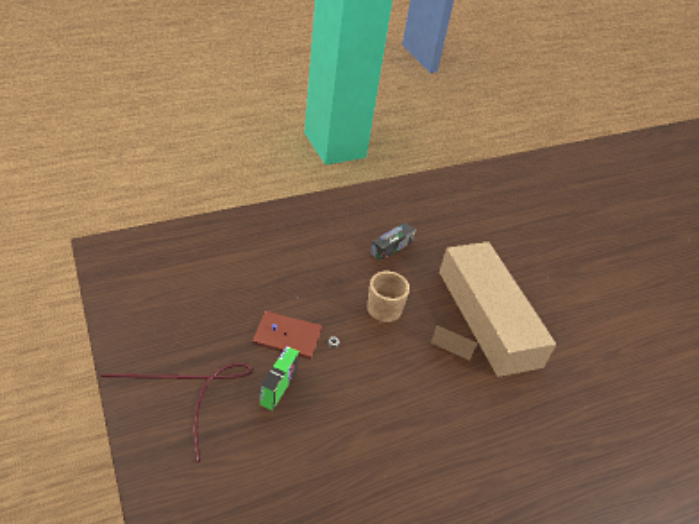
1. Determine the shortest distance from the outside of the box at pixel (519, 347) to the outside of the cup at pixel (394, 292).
10cm
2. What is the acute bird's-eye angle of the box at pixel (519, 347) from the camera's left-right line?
72°
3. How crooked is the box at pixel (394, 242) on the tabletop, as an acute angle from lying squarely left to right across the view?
44°
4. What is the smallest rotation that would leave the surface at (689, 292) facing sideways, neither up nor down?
90°
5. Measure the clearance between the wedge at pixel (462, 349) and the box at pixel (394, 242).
18cm
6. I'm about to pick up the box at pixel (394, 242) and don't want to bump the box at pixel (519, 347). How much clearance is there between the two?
9cm
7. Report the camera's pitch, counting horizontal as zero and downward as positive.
45°
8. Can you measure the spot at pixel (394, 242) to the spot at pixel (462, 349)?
25cm
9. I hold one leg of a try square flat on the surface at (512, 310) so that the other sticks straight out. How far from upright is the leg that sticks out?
0°
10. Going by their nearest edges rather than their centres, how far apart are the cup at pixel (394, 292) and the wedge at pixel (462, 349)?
7cm
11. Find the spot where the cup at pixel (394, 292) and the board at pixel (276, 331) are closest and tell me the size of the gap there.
9cm
